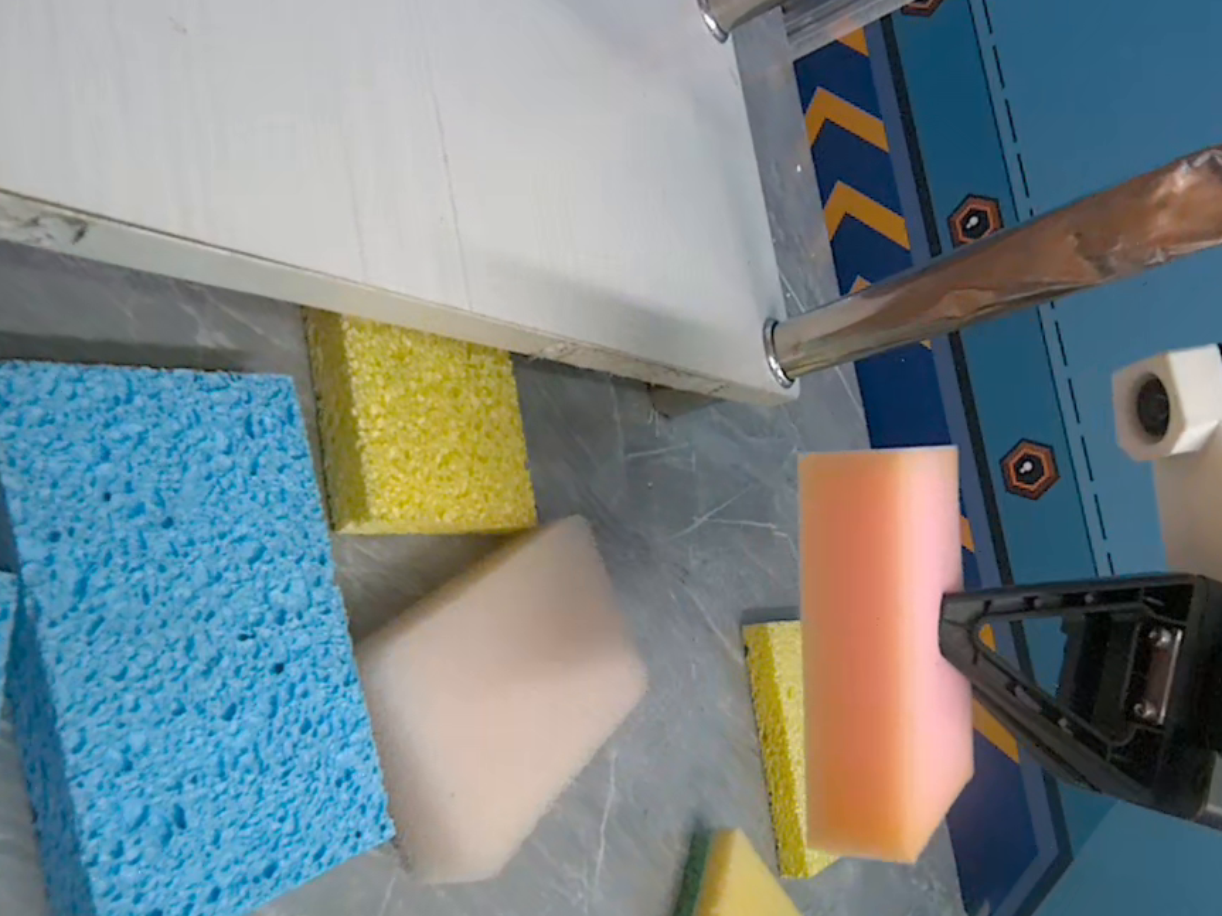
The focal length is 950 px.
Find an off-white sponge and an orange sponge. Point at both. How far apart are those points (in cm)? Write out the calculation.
Off-white sponge: pixel (507, 671), depth: about 29.4 cm
Orange sponge: pixel (875, 500), depth: about 25.8 cm
Offset across the image: about 11.8 cm
Depth offset = 29.4 - 25.8 = 3.6 cm
Total distance = sqrt(offset across the image^2 + depth offset^2) = sqrt(11.8^2 + 3.6^2) = 12.3 cm
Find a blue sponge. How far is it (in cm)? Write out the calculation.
Pixel: (139, 476)
Edge pixels: (12, 676), (341, 606)
Size in the image = sqrt((341 - 12)^2 + (676 - 606)^2) = 336 px
Real size: about 7.4 cm
Depth = focal length * real size / size in the image = 950 * 7.4 / 336 = 20.9 cm
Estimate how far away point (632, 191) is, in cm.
34.7
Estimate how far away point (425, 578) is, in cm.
30.8
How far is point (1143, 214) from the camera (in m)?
0.369
